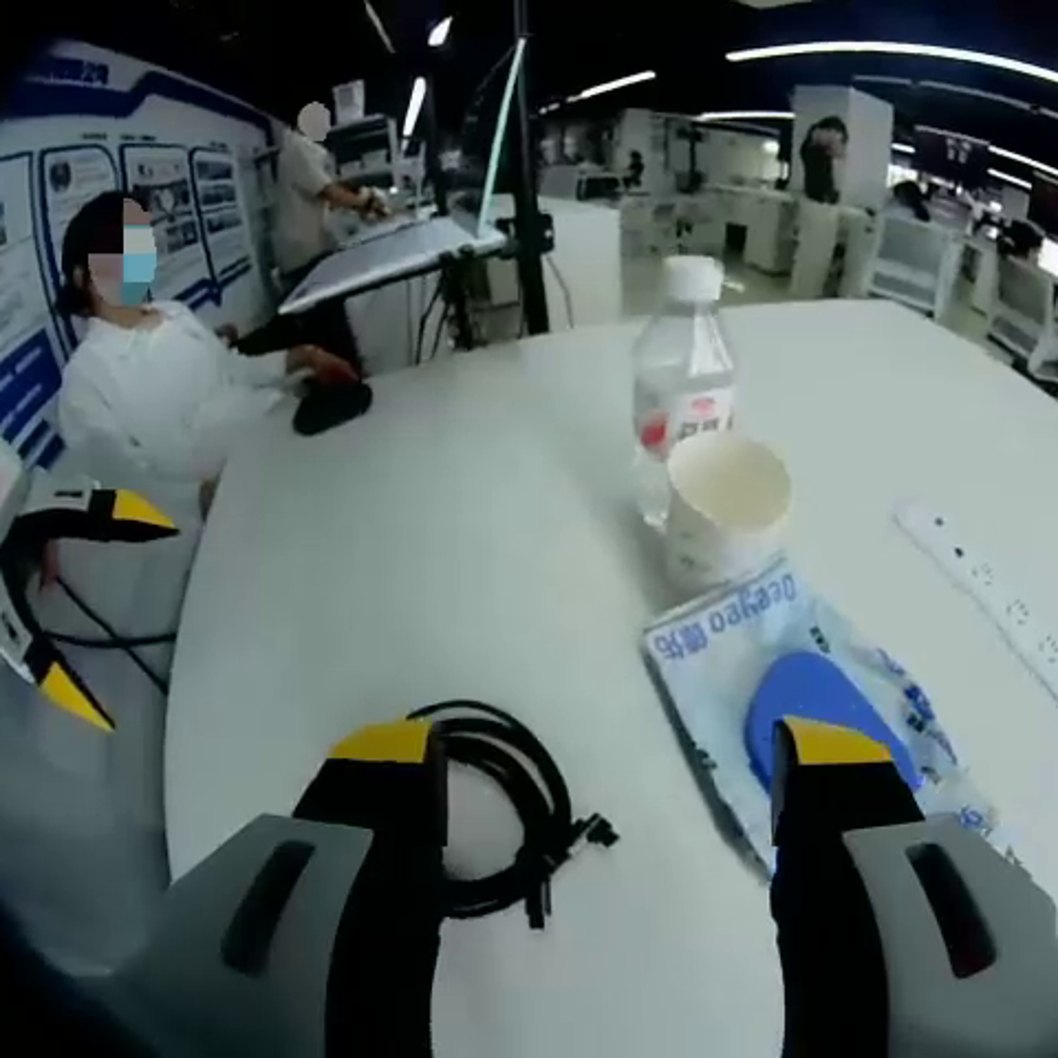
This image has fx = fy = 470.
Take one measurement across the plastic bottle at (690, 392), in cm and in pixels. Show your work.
Physical size ≈ 5.6 cm
Opposite edges: (633, 392), (732, 392)
Size in pixels = 732 − 633 = 99 px
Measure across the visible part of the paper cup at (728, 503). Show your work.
Physical size ≈ 8.3 cm
Opposite edges: (728, 433), (728, 580)
Size in pixels = 580 − 433 = 147 px
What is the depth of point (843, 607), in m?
0.262
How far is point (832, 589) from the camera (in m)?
0.273
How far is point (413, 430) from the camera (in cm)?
42.5
